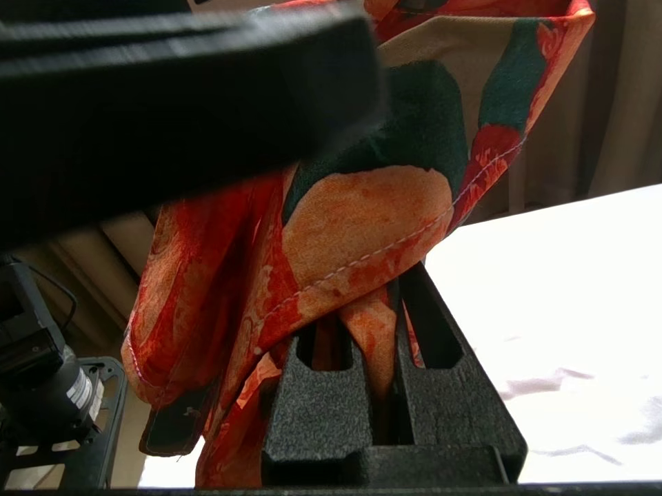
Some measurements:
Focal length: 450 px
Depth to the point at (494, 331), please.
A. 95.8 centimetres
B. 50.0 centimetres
B.

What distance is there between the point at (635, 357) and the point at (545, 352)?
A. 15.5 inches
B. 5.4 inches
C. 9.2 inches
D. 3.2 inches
D.

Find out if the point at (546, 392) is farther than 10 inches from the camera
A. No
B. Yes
B.

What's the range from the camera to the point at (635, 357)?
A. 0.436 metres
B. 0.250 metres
A.

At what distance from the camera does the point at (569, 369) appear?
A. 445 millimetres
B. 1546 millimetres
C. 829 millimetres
A.

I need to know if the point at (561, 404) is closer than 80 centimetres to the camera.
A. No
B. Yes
B.

